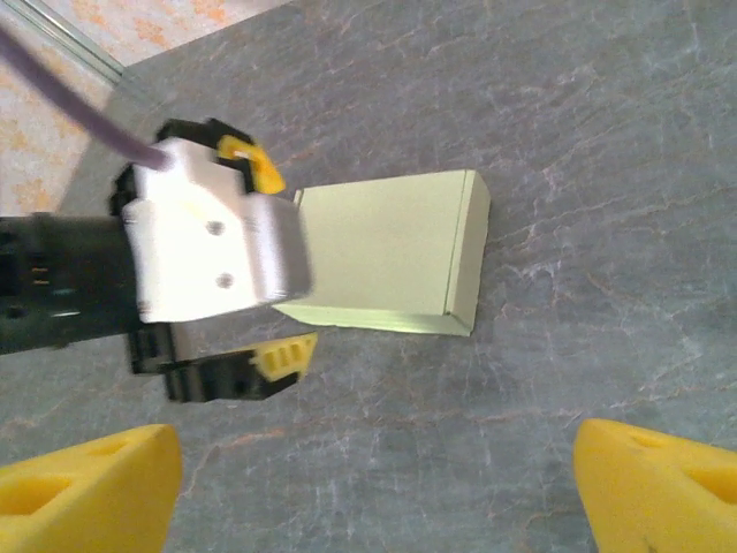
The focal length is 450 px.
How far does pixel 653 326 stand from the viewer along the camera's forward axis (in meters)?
0.248

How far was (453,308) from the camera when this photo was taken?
10.62 inches

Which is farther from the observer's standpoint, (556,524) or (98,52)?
(98,52)

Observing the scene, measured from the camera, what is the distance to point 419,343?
31.6 centimetres

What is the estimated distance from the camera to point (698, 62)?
28.9cm

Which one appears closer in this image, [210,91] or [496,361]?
[496,361]

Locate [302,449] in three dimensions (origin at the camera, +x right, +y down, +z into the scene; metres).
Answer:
(-0.052, 0.131, 0.332)

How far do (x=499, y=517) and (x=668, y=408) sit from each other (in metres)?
0.109

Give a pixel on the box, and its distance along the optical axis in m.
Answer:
(392, 247), 0.303 m

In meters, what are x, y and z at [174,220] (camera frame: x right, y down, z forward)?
(-0.077, -0.020, 0.175)

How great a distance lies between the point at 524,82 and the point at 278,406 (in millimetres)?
322

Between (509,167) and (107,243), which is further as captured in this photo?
(509,167)

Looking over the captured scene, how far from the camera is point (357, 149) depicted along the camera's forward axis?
0.419 m

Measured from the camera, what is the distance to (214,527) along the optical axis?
34.5 cm

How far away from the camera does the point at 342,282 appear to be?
31.3cm

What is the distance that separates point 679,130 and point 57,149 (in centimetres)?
85.9

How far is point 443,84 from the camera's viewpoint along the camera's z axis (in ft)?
1.296
